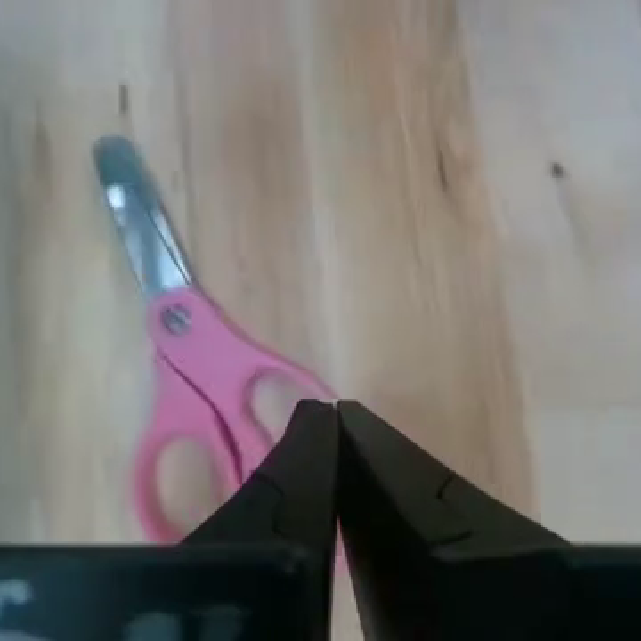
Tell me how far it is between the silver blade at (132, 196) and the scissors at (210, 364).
About 2.1 inches apart.
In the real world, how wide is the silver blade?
I'd put it at 0.6 inches.
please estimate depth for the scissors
5.8 inches.
